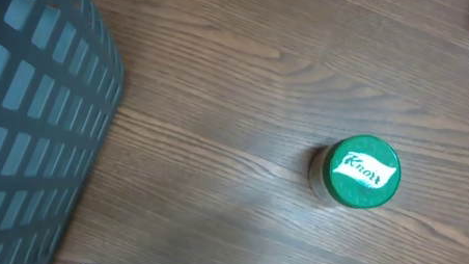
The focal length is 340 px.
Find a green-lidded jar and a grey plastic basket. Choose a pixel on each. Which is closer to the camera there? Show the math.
Green-lidded jar: at (355, 167), depth ≈ 29.4 cm
Grey plastic basket: at (30, 69), depth ≈ 17.9 cm
Depths: 17.9 < 29.4
Closer: grey plastic basket
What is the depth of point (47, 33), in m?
0.183
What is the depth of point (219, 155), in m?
0.369
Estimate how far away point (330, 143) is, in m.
0.382
